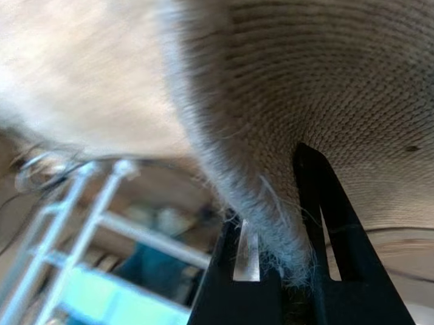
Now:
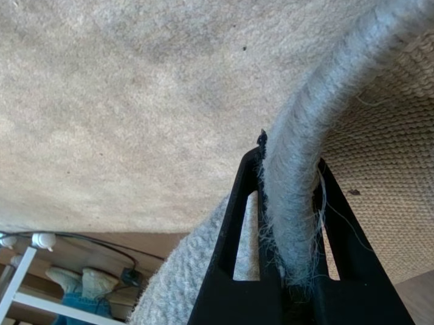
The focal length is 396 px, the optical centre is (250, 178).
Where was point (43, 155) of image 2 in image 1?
[134, 49]
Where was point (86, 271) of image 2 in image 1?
[164, 208]
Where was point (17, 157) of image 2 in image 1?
[108, 55]
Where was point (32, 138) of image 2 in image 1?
[124, 24]
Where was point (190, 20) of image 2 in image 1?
out of view
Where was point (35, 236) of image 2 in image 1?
[119, 163]
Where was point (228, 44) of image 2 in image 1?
out of view
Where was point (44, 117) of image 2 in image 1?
out of view
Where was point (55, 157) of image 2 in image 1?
[145, 49]
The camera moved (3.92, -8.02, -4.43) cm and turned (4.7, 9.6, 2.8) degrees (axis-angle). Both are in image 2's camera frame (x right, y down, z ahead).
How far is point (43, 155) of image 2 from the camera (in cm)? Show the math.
In image 1: (134, 49)
Lens distortion: small
With the camera's turn undone = (134, 49) rotated by (-4.7, -9.6, -2.8) degrees = (55, 84)
Parallax in y = 84 − 155 = -71 px
Pixels from centre = 84 − 178 = -94 px
Depth = (focal length × move down − pixels from centre × move ahead) ÷ parallax = (396 × (-8.02) − (-94) × (-4.43)) ÷ (-71) = (-3175.92 − 416.42) ÷ (-71) = -3592.34 ÷ (-71) = 50.6 cm
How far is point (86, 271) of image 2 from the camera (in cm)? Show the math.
In image 1: (164, 208)
Lens distortion: small
With the camera's turn undone = (164, 208) rotated by (-4.7, -9.6, -2.8) degrees = (92, 250)
Parallax in y = 250 − 271 = -21 px
Pixels from centre = 250 − 178 = 72 px
Depth = (focal length × move down − pixels from centre × move ahead) ÷ parallax = (396 × (-8.02) − 72 × (-4.43)) ÷ (-21) = (-3175.92 − (-318.96)) ÷ (-21) = -2856.96 ÷ (-21) = 136.0 cm
